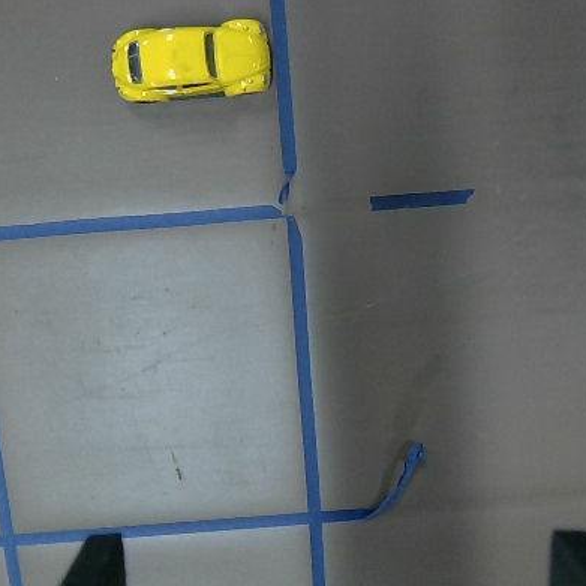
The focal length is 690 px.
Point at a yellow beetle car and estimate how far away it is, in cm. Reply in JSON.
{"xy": [179, 62], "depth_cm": 44.8}
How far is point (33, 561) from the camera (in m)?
0.551
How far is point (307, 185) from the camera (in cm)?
50.1
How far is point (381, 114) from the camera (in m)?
0.493
